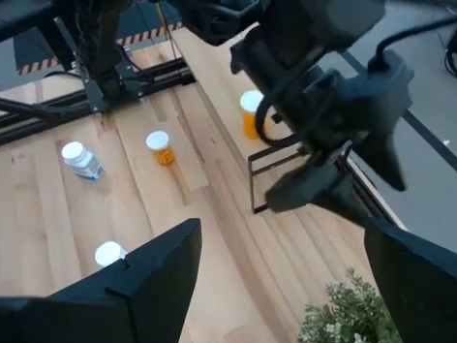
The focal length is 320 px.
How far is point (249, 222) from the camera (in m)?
0.60
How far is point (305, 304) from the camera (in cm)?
52.2
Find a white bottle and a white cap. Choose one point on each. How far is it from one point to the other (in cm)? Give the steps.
White bottle: pixel (79, 159), depth ≈ 59.2 cm
White cap: pixel (247, 98), depth ≈ 47.7 cm
Offset in the image plane ≈ 33.2 cm
Depth offset = 59.2 − 47.7 = 11.5 cm
Distance = √(offset in the image plane² + depth offset²) = √(33.2² + 11.5²) = 35.1 cm
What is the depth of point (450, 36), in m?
2.25
